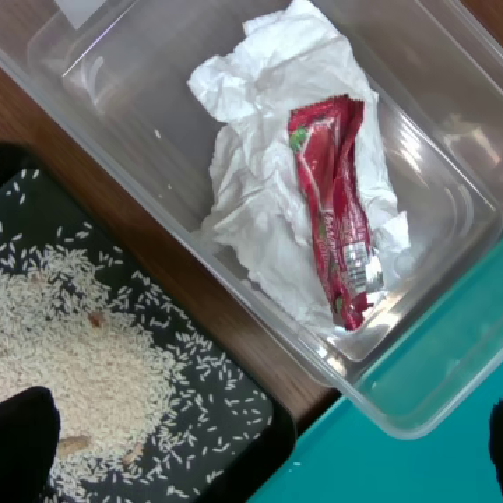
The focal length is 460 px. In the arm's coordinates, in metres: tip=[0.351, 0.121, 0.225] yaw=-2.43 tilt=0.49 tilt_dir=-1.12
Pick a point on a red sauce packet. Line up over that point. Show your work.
Red sauce packet: at (323, 125)
Going straight down, the gripper lands at: (232, 304)
Error right in the image ≈ 0.051 m
Error up in the image ≈ 0.113 m
Image right, in the arm's axes = (cos(yaw), sin(yaw)) = (cos(-2.43), sin(-2.43)) = (-0.757, -0.653)
Image up, in the arm's axes = (-sin(yaw), cos(yaw)) = (0.653, -0.757)
Move = error right × image right + error up × image up = 0.051 × (-0.757, -0.653) + 0.113 × (0.653, -0.757) = (0.035, -0.119) m
New position = tip + move = (0.351, 0.121) + (0.035, -0.119) = (0.386, 0.002) m
Length of the move = √(0.035² + (-0.119)²) = 0.124 m
Lined up before moving (within 0.02 m)? 0.124 ≥ 0.02, so no
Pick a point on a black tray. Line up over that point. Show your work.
Black tray: at (0, 187)
Going straight down, the gripper lands at: (232, 304)
Error right in the image ≈ -0.156 m
Error up in the image ≈ 0.078 m
Image right, in the arm's axes = (cos(yaw), sin(yaw)) = (cos(-2.43), sin(-2.43)) = (-0.757, -0.653)
Image up, in the arm's axes = (-sin(yaw), cos(yaw)) = (0.653, -0.757)
Move = error right × image right + error up × image up = -0.156 × (-0.757, -0.653) + 0.078 × (0.653, -0.757) = (0.169, 0.043) m
New position = tip + move = (0.351, 0.121) + (0.169, 0.043) = (0.520, 0.164) m
Length of the move = √(0.169² + 0.043²) = 0.174 m
Lined up before moving (within 0.02 m)? 0.174 ≥ 0.02, so no
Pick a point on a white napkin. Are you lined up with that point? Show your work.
White napkin: at (289, 69)
Going straight down, the gripper lands at: (232, 304)
Error right in the image ≈ 0.033 m
Error up in the image ≈ 0.153 m
Image right, in the arm's axes = (cos(yaw), sin(yaw)) = (cos(-2.43), sin(-2.43)) = (-0.757, -0.653)
Image up, in the arm's axes = (-sin(yaw), cos(yaw)) = (0.653, -0.757)
Move = error right × image right + error up × image up = 0.033 × (-0.757, -0.653) + 0.153 × (0.653, -0.757) = (0.075, -0.137) m
New position = tip + move = (0.351, 0.121) + (0.075, -0.137) = (0.426, -0.016) m
Length of the move = √(0.075² + (-0.137)²) = 0.156 m
Lined up (within 0.02 m)? 0.156 ≥ 0.02, so no
